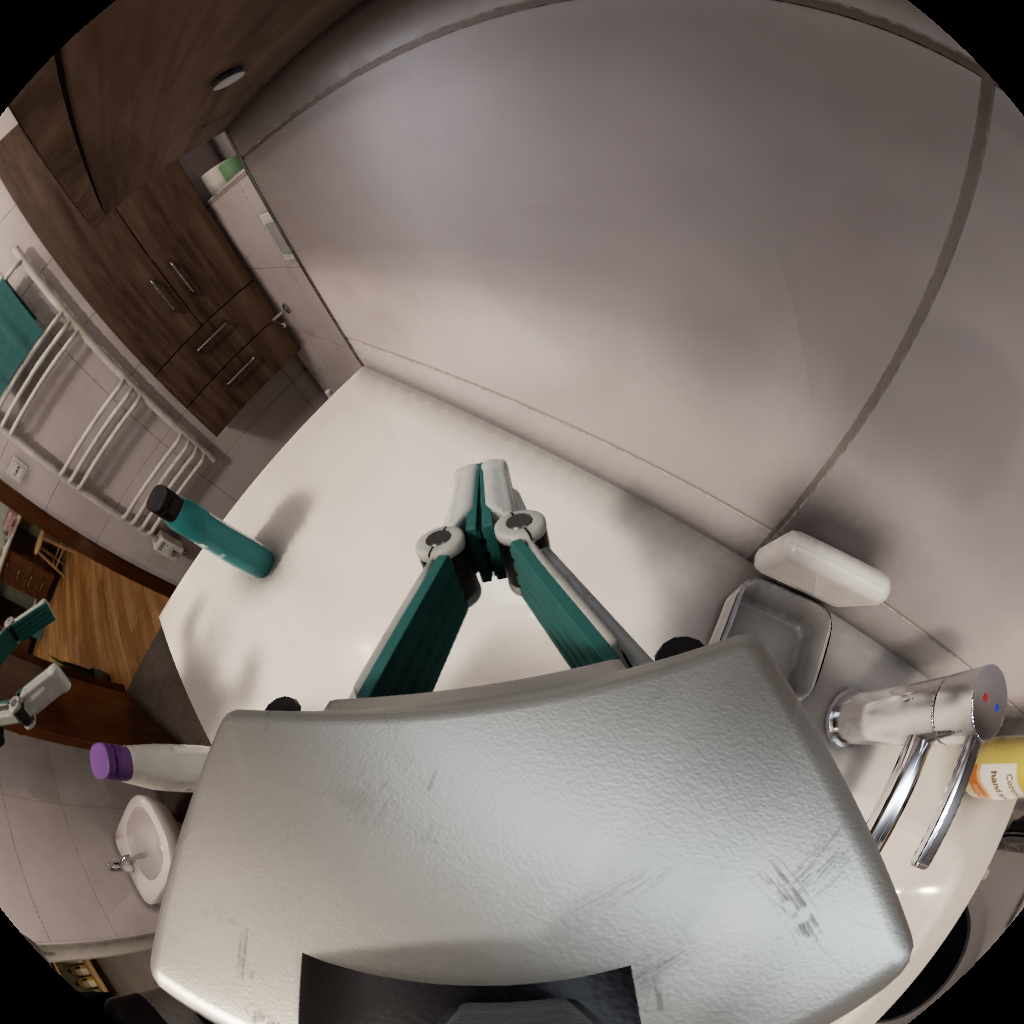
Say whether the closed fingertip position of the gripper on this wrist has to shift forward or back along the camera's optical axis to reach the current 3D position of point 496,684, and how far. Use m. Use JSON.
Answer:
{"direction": "back", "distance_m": 0.112}

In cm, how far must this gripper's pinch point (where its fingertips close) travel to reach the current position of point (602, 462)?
19.2

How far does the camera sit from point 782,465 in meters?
0.19

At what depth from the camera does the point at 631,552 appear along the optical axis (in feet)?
1.05

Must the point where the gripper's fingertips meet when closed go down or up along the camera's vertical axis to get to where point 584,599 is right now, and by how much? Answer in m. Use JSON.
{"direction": "down", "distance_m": 0.028}

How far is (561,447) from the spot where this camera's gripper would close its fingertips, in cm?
20.7

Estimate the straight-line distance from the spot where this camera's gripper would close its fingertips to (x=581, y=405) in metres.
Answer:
0.15

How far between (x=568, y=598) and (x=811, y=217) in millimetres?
161

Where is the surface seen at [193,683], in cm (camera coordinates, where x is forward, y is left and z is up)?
(33.9, 39.8, -21.4)

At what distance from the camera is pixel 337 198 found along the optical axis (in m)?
0.23

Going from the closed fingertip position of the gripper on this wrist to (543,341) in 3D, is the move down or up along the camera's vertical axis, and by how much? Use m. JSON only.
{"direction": "up", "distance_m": 0.114}

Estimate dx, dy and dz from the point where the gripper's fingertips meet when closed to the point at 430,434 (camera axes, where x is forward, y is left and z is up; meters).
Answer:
(0.259, 0.081, 0.083)

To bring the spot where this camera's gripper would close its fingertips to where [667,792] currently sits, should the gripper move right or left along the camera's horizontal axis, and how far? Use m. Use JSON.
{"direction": "right", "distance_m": 0.029}

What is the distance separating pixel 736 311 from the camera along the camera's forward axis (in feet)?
0.47

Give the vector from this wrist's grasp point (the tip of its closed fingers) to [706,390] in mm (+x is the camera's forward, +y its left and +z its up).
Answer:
(23, -122, 63)

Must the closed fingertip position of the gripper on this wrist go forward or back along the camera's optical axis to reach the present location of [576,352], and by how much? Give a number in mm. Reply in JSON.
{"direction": "forward", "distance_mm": 71}

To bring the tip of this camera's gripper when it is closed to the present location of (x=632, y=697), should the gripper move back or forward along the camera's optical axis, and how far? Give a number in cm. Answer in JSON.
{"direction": "back", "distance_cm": 12.6}

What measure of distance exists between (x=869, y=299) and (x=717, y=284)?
7.0cm

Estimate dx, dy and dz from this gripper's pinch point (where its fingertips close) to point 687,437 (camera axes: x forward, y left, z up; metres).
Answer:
(0.065, -0.127, 0.044)

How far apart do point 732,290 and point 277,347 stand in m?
1.54
